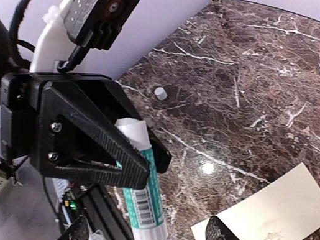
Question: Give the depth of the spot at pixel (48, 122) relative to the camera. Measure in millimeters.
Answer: 116 mm

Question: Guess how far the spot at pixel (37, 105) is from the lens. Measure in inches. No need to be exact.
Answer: 4 in

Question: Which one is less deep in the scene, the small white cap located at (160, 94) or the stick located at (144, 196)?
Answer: the stick

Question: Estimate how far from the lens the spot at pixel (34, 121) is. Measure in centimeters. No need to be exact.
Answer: 12 cm

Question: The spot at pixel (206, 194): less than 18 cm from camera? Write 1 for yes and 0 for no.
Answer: 0

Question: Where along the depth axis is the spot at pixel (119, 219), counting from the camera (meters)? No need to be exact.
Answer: 0.38 m

